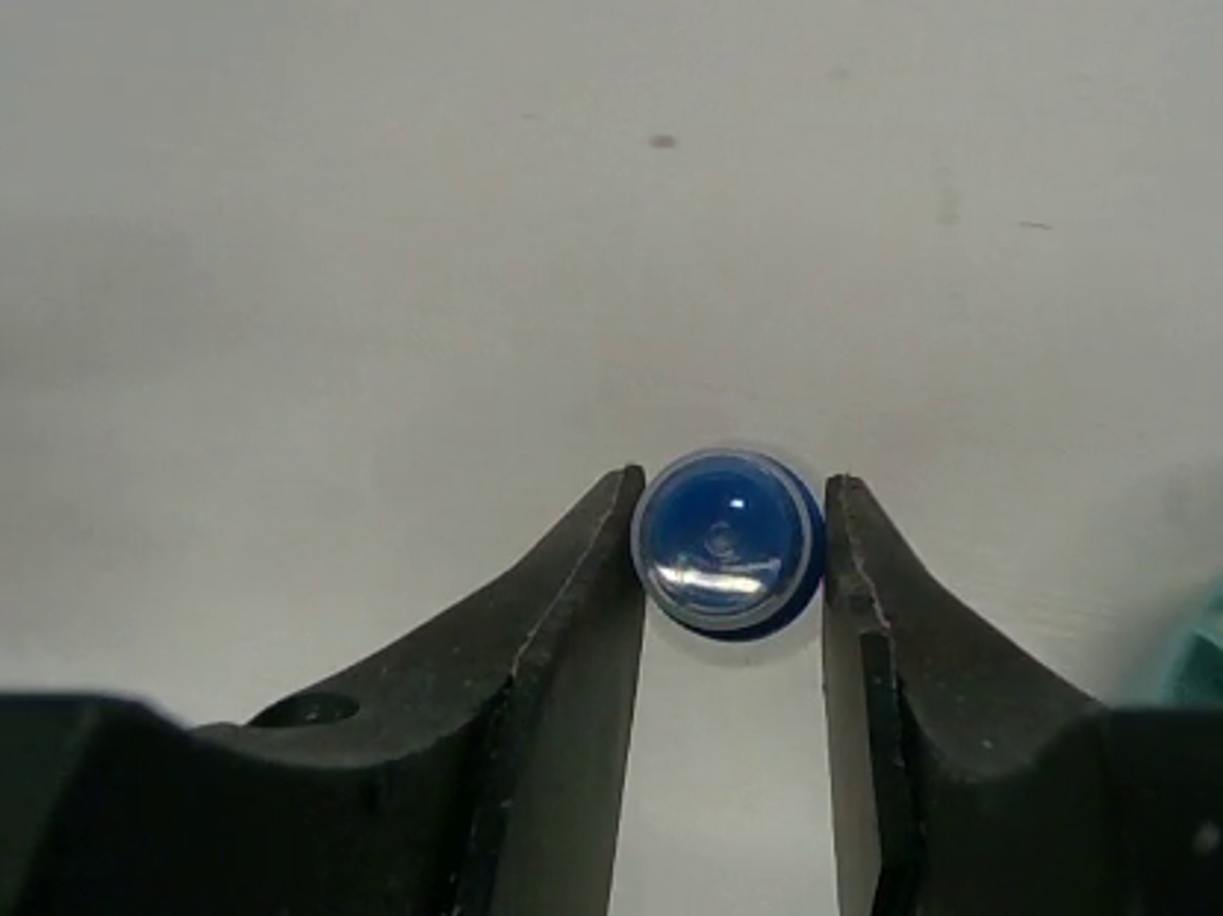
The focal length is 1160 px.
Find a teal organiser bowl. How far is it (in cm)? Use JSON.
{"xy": [1192, 670], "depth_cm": 28.6}
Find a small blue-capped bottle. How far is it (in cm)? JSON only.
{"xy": [729, 522], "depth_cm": 13.3}
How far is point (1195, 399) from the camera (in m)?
0.399
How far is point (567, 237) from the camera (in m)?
0.435
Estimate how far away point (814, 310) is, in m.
0.419
